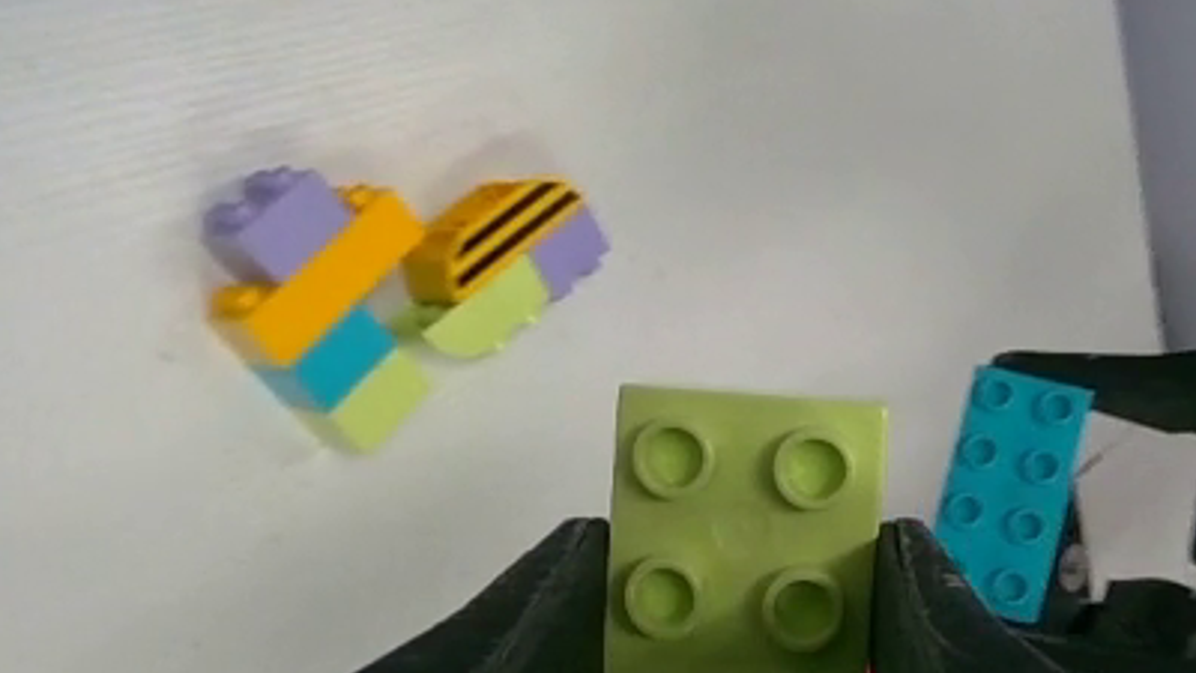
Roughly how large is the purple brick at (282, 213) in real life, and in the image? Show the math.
Real size ≈ 3.8 cm
Edge pixels: (225, 264), (322, 179)
Size in the image = √((322 − 225)² + (264 − 179)²) = 129 px
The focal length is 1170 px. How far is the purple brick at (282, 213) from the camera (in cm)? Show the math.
Depth = focal length × real size / size in the image = 1170 × 3.8 / 129 = 34.5 cm
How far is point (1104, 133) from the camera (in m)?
0.722
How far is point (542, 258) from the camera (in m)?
0.403
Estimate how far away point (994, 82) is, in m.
0.635
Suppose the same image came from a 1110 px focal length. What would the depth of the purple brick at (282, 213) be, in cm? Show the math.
Depth = focal length × real size / size in the image = 1110 × 3.8 / 129 = 32.7 cm
